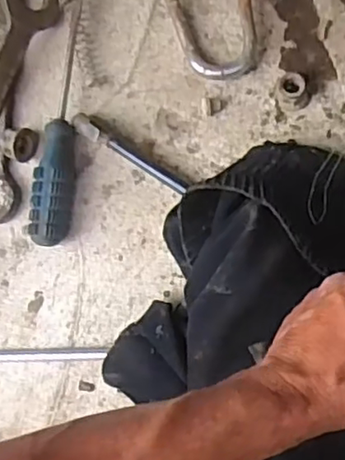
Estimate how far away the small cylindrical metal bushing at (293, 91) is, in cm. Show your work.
Edges: (293, 72), (293, 111)
True size ≈ 2.9 cm
Apparent size = 111 - 72 = 39 px
Focal length ≈ 630 px
Distance = focal length × true size / apparent size = 630 × 2.9 / 39 = 46.8 cm
